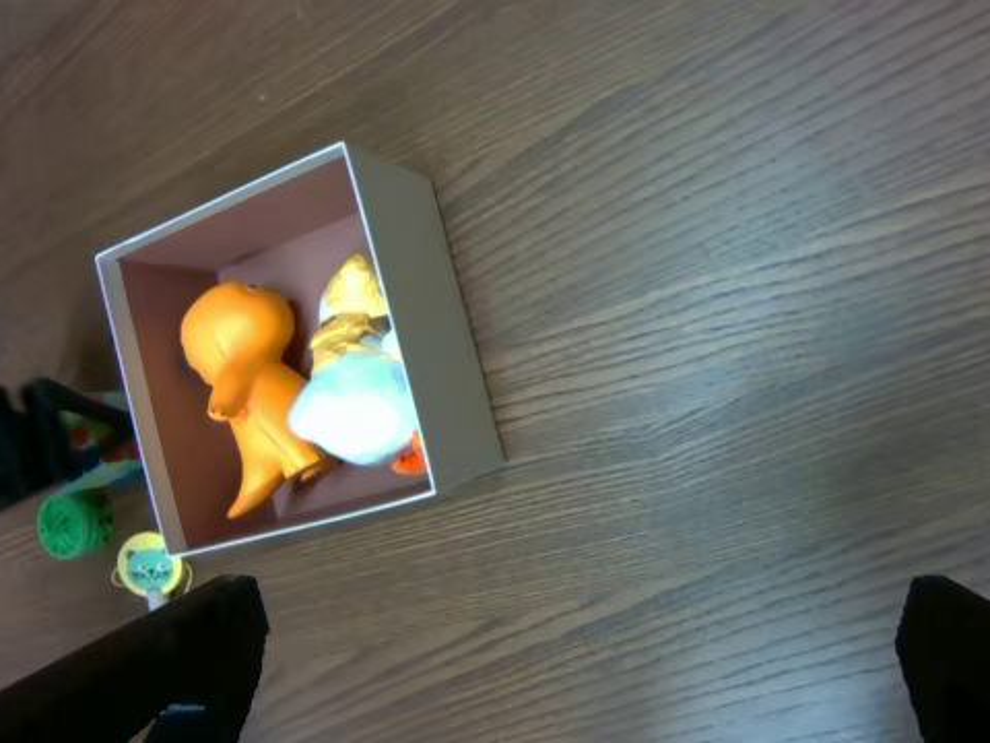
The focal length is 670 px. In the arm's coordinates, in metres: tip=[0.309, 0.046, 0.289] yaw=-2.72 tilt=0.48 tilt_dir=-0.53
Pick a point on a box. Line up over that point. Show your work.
Box: pixel (341, 213)
Going straight down, the gripper lands at: (724, 408)
Gap right in the image: about -0.254 m
Gap up in the image: about 0.121 m
Image right, in the arm's axes = (cos(yaw), sin(yaw)) = (cos(-2.72), sin(-2.72)) = (-0.912, -0.409)
Image up, in the arm's axes = (-sin(yaw), cos(yaw)) = (0.409, -0.912)
Move = gap right * image right + gap up * image up = -0.254 * (-0.912, -0.409) + 0.121 * (0.409, -0.912) = (0.281, -0.006) m
New position = tip + move = (0.309, 0.046) + (0.281, -0.006) = (0.590, 0.040) m
Distance to move = sqrt(0.281^2 + (-0.006)^2) = 0.281 m
Lined up before the move (within 0.02 m)? 0.281 >= 0.02, so no
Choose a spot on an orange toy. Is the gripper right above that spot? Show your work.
Orange toy: pixel (240, 316)
Going straight down, the gripper lands at: (724, 408)
Gap right in the image: about -0.296 m
Gap up in the image: about 0.051 m
Image right, in the arm's axes = (cos(yaw), sin(yaw)) = (cos(-2.72), sin(-2.72)) = (-0.912, -0.409)
Image up, in the arm's axes = (-sin(yaw), cos(yaw)) = (0.409, -0.912)
Move = gap right * image right + gap up * image up = -0.296 * (-0.912, -0.409) + 0.051 * (0.409, -0.912) = (0.291, 0.075) m
New position = tip + move = (0.309, 0.046) + (0.291, 0.075) = (0.600, 0.121) m
Distance to move = sqrt(0.291^2 + 0.075^2) = 0.301 m
Lined up (within 0.02 m)? 0.301 >= 0.02, so no
